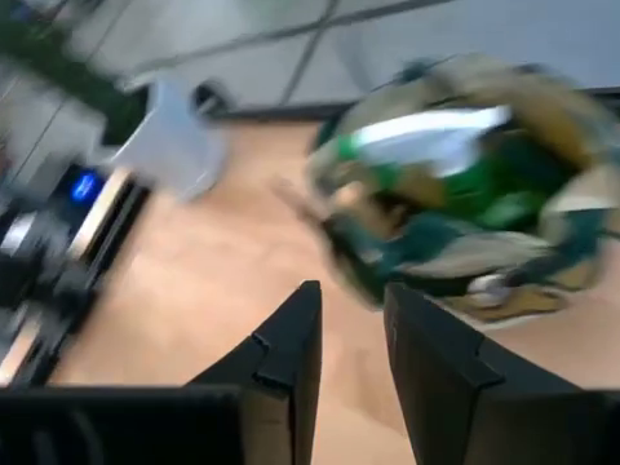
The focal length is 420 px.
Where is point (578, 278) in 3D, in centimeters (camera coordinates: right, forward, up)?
(15.5, 23.7, -2.6)

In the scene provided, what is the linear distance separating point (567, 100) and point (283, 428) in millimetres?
255

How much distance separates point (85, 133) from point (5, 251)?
3.400 m

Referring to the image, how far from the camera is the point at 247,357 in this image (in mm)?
66

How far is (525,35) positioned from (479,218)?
1528 mm

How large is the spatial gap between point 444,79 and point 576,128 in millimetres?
79

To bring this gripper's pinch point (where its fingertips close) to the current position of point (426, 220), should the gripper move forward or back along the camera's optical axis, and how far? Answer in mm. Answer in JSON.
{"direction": "forward", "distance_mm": 138}

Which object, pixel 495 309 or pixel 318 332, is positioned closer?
pixel 318 332

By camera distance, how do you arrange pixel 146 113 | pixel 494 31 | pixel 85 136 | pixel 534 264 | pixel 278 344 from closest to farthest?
pixel 278 344
pixel 534 264
pixel 146 113
pixel 494 31
pixel 85 136

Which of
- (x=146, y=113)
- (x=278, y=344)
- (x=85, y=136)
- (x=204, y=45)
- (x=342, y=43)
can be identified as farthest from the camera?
(x=85, y=136)

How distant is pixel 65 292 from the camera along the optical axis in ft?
2.149

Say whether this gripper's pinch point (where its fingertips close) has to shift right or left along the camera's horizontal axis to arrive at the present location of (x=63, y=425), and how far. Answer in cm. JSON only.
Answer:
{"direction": "left", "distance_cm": 3.3}

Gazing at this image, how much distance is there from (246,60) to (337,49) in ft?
2.451

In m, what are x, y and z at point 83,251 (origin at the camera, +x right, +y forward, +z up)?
(-0.408, 0.759, -0.034)

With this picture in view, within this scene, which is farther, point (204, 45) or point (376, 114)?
point (204, 45)

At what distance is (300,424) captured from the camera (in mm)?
64

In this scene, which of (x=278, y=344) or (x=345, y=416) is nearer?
(x=278, y=344)

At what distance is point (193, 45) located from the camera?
3.131 m

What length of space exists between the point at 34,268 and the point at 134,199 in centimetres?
18.2

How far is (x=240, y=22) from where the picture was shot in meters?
2.838

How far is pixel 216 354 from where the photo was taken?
18.59 inches

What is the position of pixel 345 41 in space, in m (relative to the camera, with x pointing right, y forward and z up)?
(0.176, 2.048, 0.939)

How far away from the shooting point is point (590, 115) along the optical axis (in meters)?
0.227

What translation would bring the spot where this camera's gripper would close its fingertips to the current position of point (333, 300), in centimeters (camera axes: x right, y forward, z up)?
(1.1, 30.1, -4.8)

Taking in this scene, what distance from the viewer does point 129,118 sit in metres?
0.541

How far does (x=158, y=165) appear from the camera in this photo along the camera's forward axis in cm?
56.7

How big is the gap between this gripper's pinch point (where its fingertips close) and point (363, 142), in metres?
0.164
